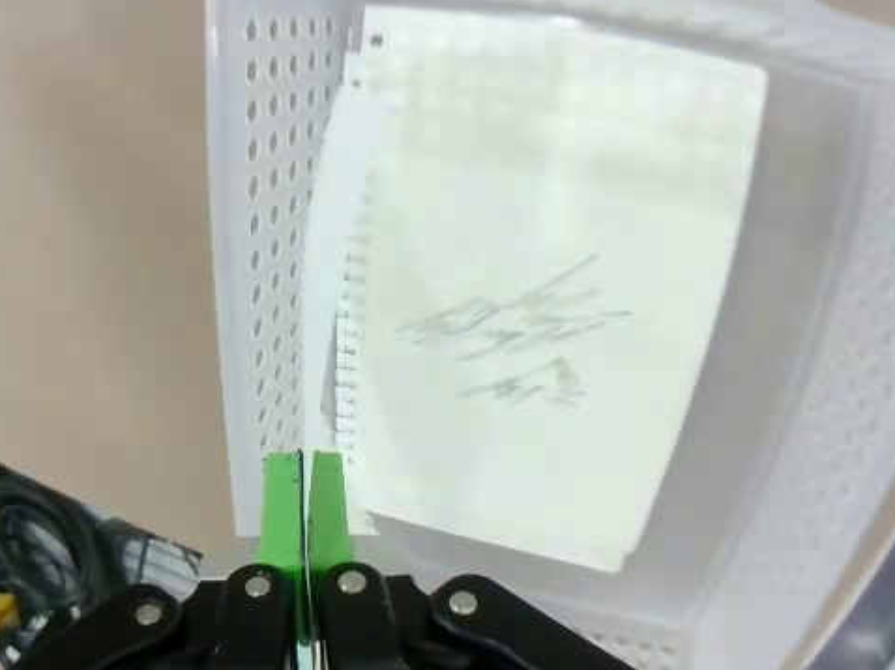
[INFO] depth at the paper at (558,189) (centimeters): 23
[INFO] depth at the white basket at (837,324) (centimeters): 20
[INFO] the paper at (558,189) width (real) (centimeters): 13
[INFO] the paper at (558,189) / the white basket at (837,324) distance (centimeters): 11
